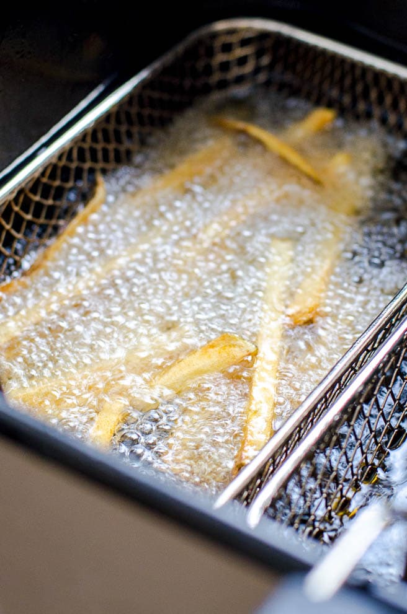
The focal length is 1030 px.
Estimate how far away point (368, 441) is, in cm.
34.5
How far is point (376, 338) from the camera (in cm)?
33.8
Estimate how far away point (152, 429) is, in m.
0.344
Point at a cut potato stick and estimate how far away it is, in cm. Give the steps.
Position in the image: (267, 354)
Edges: (237, 471), (284, 240)
Apparent size = sqrt((284 - 237)**2 + (471 - 240)**2) = 236 px
Actual size ~ 8.0 cm
Distance from the camera = focal length * actual size / apparent size = 1030 * 8.0 / 236 = 34.9 cm
